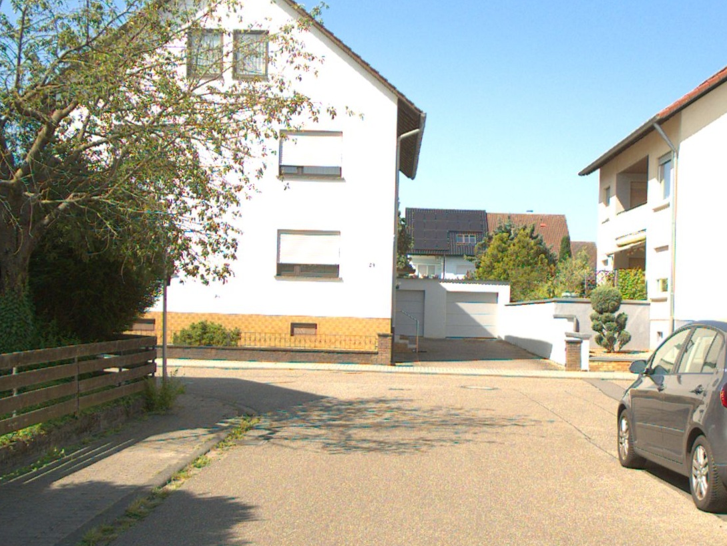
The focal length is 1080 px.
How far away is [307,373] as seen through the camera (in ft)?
84.1

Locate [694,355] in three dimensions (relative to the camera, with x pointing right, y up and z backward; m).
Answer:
(3.09, -0.73, -9.94)

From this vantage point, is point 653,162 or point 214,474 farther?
point 653,162

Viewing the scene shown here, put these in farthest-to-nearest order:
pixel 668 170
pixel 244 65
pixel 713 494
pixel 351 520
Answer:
pixel 668 170 > pixel 244 65 > pixel 713 494 > pixel 351 520

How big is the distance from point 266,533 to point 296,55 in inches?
286

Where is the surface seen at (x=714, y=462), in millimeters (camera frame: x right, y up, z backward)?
(2904, -1485, -8776)

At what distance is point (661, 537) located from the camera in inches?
301

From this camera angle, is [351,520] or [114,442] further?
[114,442]

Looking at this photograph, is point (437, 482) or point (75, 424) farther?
point (75, 424)

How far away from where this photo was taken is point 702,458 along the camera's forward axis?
359 inches

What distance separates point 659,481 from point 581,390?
12.6 meters

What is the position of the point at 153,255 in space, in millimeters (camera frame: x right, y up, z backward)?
(-2831, 220, -14720)

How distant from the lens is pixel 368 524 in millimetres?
7947

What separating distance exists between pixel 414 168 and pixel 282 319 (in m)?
13.2

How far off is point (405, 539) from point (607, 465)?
15.4 ft

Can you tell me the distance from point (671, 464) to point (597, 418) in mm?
6619

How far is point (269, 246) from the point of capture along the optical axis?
31993 mm

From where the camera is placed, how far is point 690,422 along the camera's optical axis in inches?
373

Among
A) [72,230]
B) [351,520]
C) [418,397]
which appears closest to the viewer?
[351,520]

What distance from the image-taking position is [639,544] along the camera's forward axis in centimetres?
737

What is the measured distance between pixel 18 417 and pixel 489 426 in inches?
246

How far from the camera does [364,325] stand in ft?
105

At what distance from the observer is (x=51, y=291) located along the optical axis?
17.8 m
